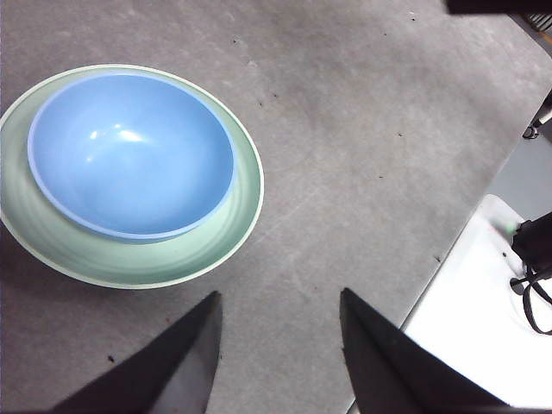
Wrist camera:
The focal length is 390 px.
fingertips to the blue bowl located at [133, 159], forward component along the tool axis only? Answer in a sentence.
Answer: The forward distance from the fingertips along the approach axis to the blue bowl located at [133, 159] is 21.2 centimeters.
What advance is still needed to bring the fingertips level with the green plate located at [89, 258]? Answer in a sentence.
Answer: Looking down the gripper's axis, the fingertips are behind the green plate located at [89, 258] by 12.3 centimeters.
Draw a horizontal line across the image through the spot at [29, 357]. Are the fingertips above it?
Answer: Yes.
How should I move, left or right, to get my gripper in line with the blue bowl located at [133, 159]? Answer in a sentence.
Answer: Horizontally, the blue bowl located at [133, 159] is offset from the gripper to the left.
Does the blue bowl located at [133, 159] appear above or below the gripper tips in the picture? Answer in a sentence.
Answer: In the picture, the blue bowl located at [133, 159] is above the gripper tips.
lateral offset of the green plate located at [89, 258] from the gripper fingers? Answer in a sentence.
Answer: The horizontal offset in the image from the tool tip to the green plate located at [89, 258] is 12.7 centimeters to the left.
